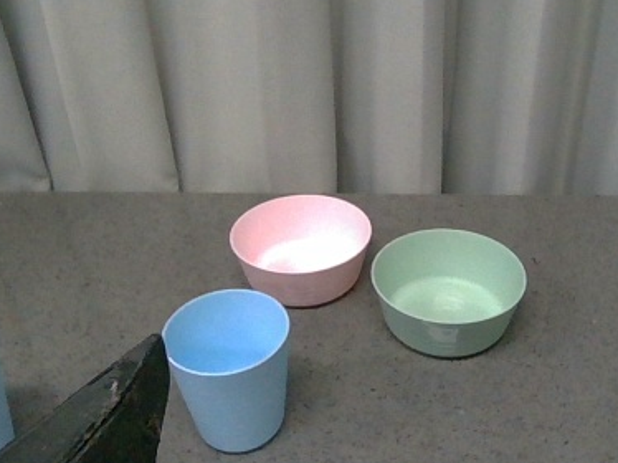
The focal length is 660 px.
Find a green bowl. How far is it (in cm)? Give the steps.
Pixel: (448, 286)
Edges: (377, 292), (522, 292)
Size in pixels = 522 - 377 = 145 px
Real size ≈ 11.2 cm
Depth = focal length · real size / size in pixels = 660 · 11.2 / 145 = 51.0 cm
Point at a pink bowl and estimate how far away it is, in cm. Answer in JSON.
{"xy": [298, 245], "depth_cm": 60.7}
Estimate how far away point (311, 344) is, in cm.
50.4
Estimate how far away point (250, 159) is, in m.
0.698
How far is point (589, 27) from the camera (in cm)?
66.4
